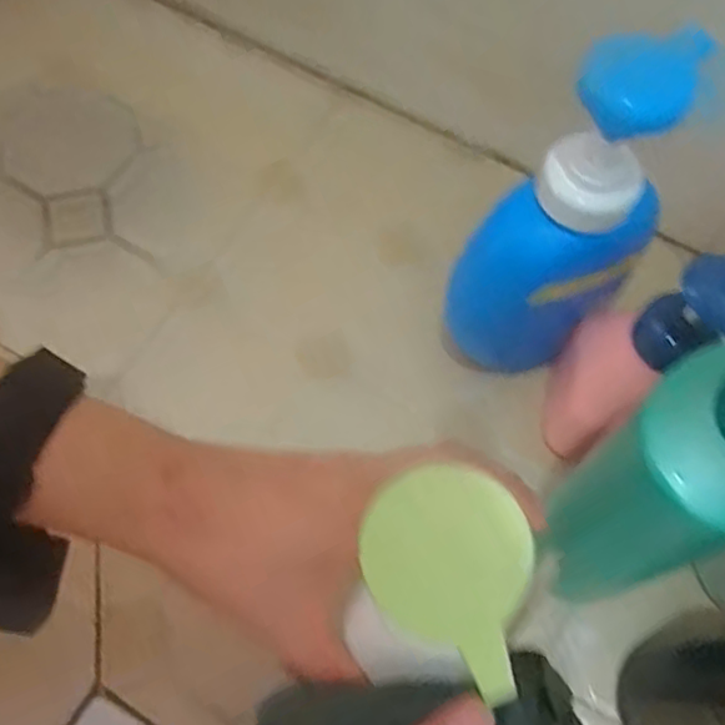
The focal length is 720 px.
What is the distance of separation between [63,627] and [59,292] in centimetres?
20.9

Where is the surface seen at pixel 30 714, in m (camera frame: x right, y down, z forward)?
(-0.169, 0.179, 0.371)

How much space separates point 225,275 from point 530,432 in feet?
0.744

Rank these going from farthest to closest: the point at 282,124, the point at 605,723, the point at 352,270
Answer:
1. the point at 282,124
2. the point at 352,270
3. the point at 605,723

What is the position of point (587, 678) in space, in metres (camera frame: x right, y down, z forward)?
(0.121, 0.170, 0.391)

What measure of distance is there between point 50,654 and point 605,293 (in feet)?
1.163

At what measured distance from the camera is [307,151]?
53.6cm

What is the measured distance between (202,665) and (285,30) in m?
0.478

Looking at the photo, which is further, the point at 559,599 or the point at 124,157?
the point at 124,157

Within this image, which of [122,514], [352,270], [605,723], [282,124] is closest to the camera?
[122,514]

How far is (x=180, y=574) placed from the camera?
0.780ft

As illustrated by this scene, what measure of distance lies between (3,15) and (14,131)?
0.121m

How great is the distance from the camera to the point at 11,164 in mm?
524

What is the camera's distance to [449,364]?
1.532ft

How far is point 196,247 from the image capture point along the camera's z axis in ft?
1.614

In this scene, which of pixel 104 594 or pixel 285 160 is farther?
pixel 285 160

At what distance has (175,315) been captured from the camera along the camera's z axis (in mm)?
468

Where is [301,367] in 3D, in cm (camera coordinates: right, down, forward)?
(-3.9, 0.3, 45.6)

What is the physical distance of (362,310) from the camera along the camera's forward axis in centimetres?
47.5

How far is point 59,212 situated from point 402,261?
0.788 feet

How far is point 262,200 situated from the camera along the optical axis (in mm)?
516

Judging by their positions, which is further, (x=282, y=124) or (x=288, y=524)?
(x=282, y=124)

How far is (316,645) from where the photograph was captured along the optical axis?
24.1cm
